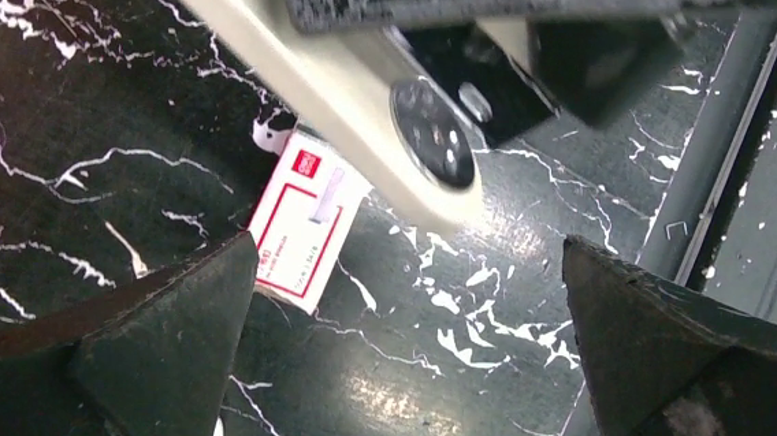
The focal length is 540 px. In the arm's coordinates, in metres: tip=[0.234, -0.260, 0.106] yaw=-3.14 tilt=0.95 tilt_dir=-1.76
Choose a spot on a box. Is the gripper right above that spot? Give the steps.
Box: pixel (308, 230)
Spot straight below the gripper: (354, 234)
Error right in the image: about -0.021 m
Error up in the image: about 0.002 m
Image right, in the arm's axes = (cos(yaw), sin(yaw)) = (cos(-3.14), sin(-3.14)) = (-1.000, -0.002)
Image up, in the arm's axes = (-sin(yaw), cos(yaw)) = (0.002, -1.000)
Move = error right * image right + error up * image up = -0.021 * (-1.000, -0.002) + 0.002 * (0.002, -1.000) = (0.021, -0.002) m
Target = tip + move = (0.234, -0.260) + (0.021, -0.002) = (0.255, -0.262) m
Distance to move = sqrt(0.021^2 + (-0.002)^2) = 0.021 m
Lined up (within 0.02 m)? 0.021 >= 0.02, so no
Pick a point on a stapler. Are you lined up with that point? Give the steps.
Stapler: pixel (246, 25)
Spot straight below the gripper: (354, 234)
Error right in the image: about -0.041 m
Error up in the image: about 0.040 m
Image right, in the arm's axes = (cos(yaw), sin(yaw)) = (cos(-3.14), sin(-3.14)) = (-1.000, -0.002)
Image up, in the arm's axes = (-sin(yaw), cos(yaw)) = (0.002, -1.000)
Move = error right * image right + error up * image up = -0.041 * (-1.000, -0.002) + 0.040 * (0.002, -1.000) = (0.041, -0.040) m
Target = tip + move = (0.234, -0.260) + (0.041, -0.040) = (0.275, -0.300) m
Distance to move = sqrt(0.041^2 + (-0.040)^2) = 0.057 m
Lined up (within 0.02 m)? 0.057 >= 0.02, so no
